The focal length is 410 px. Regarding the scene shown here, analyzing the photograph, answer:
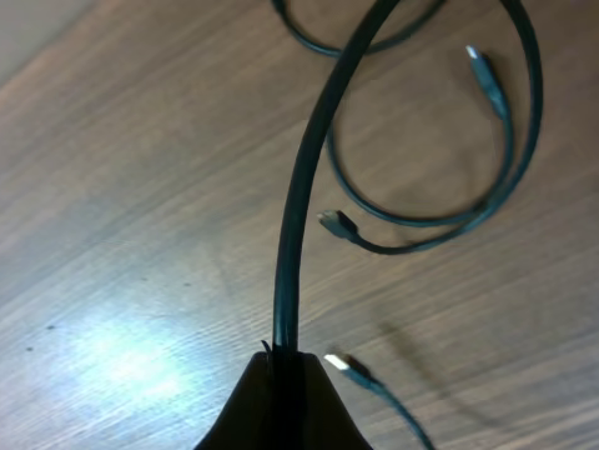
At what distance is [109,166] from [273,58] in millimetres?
183

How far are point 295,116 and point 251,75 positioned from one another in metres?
0.06

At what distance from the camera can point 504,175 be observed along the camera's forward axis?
0.881 ft

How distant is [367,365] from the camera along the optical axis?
0.917ft

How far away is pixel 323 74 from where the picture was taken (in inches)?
12.54

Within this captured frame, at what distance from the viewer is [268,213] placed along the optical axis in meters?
0.32

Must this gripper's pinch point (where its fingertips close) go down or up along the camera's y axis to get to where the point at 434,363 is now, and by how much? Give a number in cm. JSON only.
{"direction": "down", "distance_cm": 5.6}

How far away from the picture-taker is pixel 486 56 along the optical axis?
28.2cm

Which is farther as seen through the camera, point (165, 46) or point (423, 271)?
point (165, 46)

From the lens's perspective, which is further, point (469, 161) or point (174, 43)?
point (174, 43)

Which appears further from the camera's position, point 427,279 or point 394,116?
point 394,116

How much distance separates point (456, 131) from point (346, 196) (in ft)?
0.29

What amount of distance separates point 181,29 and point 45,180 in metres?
0.20

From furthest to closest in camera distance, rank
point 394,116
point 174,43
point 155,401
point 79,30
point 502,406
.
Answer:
1. point 79,30
2. point 174,43
3. point 155,401
4. point 394,116
5. point 502,406

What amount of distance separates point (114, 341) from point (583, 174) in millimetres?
375

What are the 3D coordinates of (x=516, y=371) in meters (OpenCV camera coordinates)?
(0.133, 0.090, 0.252)

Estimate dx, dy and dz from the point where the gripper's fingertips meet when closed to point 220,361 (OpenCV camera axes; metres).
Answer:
(-0.059, 0.072, 0.219)

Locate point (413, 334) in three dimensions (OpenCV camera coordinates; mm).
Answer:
(76, 73, 273)

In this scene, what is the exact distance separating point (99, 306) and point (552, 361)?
0.35 metres

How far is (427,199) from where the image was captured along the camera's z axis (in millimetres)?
282

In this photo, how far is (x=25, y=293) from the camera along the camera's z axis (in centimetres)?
38.6

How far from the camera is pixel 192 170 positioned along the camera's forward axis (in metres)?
0.34

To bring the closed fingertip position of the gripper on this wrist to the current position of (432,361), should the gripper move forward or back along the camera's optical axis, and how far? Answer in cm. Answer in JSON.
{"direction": "forward", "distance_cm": 17.2}

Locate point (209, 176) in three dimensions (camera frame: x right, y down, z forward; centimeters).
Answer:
(-7.6, -4.0, 33.9)

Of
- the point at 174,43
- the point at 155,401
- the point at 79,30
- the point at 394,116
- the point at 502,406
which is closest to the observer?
the point at 502,406

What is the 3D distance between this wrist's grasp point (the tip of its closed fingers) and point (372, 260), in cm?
20.1

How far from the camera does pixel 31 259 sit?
1.279 feet
